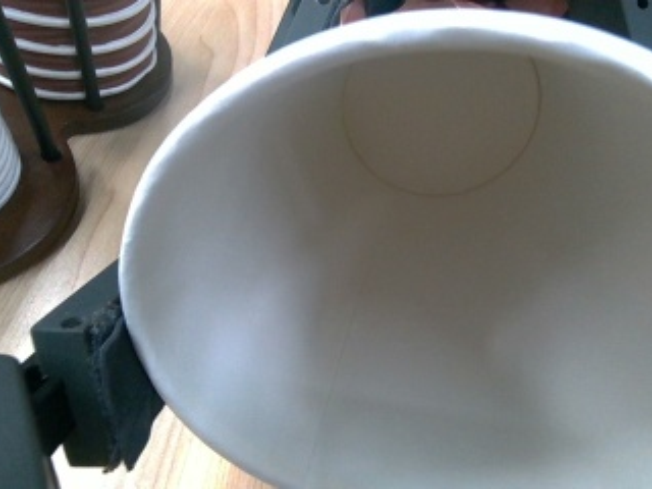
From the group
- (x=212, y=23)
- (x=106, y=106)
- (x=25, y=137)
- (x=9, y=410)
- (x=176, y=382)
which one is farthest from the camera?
(x=212, y=23)

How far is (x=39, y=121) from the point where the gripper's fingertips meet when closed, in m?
0.173

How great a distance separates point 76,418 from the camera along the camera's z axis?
0.066 m

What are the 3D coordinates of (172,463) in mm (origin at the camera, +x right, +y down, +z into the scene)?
(-60, 86, 176)

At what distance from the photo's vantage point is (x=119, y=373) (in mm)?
68

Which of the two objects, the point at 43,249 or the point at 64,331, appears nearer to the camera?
the point at 64,331

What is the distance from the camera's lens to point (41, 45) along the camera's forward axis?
8.10 inches

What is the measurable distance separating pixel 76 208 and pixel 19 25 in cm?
8.1

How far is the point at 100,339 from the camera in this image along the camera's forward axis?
0.212 ft

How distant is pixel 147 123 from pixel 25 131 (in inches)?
2.31

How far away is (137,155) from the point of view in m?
0.243

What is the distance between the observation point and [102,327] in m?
0.065

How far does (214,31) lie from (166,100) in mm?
77

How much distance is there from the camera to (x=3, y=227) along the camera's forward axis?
195 millimetres

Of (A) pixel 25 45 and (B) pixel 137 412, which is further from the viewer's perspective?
(A) pixel 25 45

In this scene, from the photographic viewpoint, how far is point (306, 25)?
94mm

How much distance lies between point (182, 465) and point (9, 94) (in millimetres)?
196

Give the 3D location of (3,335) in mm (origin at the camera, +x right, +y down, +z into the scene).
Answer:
(-130, 37, 185)

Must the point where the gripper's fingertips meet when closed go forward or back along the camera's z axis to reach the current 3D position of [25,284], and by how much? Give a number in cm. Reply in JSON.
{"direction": "forward", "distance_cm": 8.6}

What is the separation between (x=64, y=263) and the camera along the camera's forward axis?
20.5 centimetres

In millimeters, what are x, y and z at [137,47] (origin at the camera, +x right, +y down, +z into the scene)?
(-96, -101, 232)

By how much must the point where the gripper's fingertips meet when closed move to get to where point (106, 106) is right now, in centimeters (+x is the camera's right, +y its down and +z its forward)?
(-13.2, -7.5, 12.9)

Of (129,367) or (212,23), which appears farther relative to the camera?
(212,23)

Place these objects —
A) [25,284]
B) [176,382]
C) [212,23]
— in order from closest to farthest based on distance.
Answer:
[176,382]
[25,284]
[212,23]

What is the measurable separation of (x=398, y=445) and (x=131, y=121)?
0.231 meters

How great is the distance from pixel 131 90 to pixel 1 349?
143mm

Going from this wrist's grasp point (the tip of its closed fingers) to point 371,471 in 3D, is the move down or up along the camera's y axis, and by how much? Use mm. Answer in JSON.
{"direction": "down", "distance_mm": 42}
